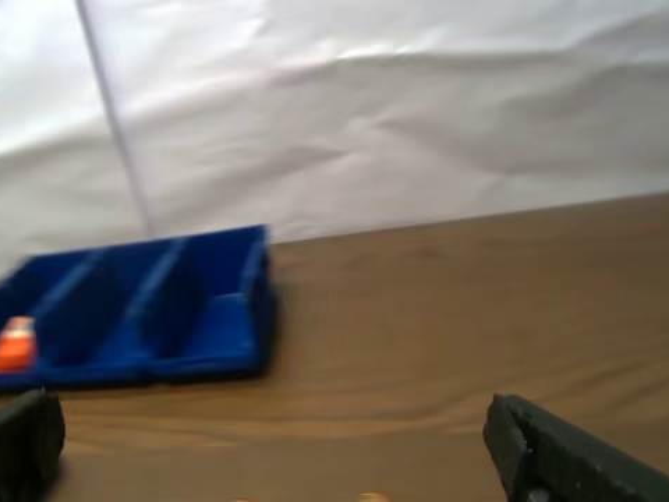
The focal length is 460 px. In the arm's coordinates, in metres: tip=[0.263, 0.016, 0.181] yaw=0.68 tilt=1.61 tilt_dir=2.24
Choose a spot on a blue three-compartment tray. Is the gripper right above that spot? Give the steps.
Blue three-compartment tray: pixel (152, 311)
Going straight down, the gripper lands: below the picture
Gap right in the picture ≈ -0.145 m
Gap up in the picture ≈ 0.264 m
Picture right, in the arm's axes = (cos(yaw), sin(yaw)) = (cos(0.68), sin(0.68)) = (0.778, 0.629)
Picture up, in the arm's axes = (-sin(yaw), cos(yaw)) = (-0.629, 0.778)
Move = gap right · picture right + gap up · picture up = -0.145 · (0.778, 0.629) + 0.264 · (-0.629, 0.778) = (-0.279, 0.114) m
Goal = tip + move = (0.263, 0.016) + (-0.279, 0.114) = (-0.016, 0.130) m
Distance to move = √((-0.279)² + 0.114²) = 0.301 m
Lined up (within 0.02 m)? 0.301 ≥ 0.02, so no
